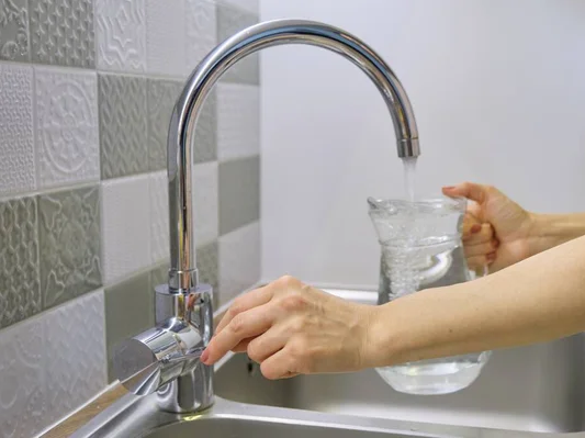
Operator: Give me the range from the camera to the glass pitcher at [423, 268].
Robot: The glass pitcher at [423, 268] sits about 121.9 cm away.
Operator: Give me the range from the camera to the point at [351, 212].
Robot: The point at [351, 212] sits about 155.0 cm away.
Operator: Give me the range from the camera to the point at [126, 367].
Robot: The point at [126, 367] sits about 99.0 cm away.
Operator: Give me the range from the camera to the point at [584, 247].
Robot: The point at [584, 247] sits about 93.5 cm away.
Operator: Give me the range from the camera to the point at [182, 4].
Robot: The point at [182, 4] sits about 127.8 cm away.
